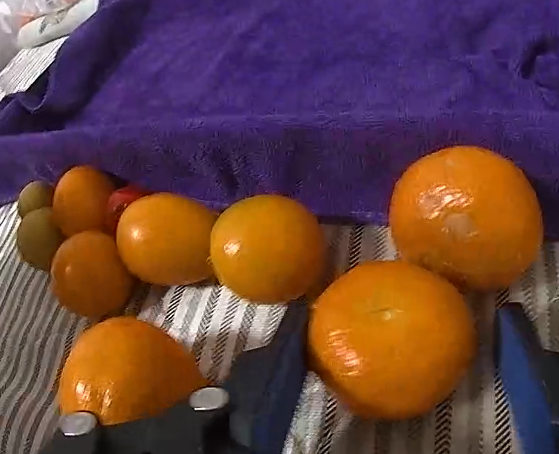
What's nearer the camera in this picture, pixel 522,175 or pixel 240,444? pixel 240,444
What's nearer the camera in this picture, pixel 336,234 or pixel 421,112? pixel 421,112
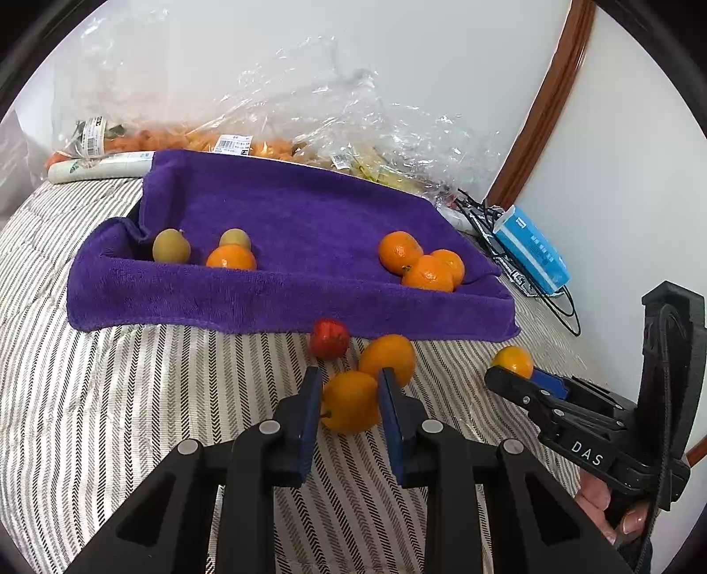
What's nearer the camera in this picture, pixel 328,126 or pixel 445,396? pixel 445,396
